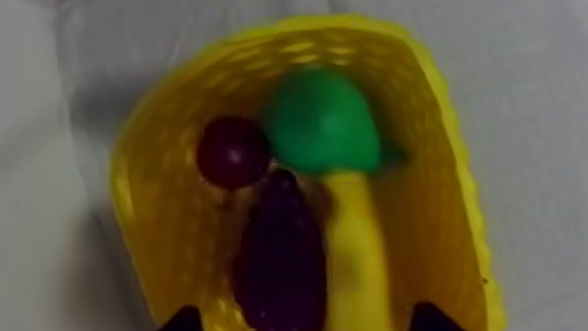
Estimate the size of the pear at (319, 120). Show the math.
Physical size ~ 6.7 cm
Edges: (263, 120), (374, 120)
Size in pixels = 374 - 263 = 111 px
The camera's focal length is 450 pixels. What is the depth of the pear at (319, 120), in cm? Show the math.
Distance = focal length * physical size / size in pixels = 450 * 6.7 / 111 = 27.2 cm
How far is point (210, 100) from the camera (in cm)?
26.8
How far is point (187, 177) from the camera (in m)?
0.287
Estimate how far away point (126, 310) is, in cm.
37.1
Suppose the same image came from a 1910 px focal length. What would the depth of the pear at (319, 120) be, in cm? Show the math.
Distance = focal length * physical size / size in pixels = 1910 * 6.7 / 111 = 115.3 cm
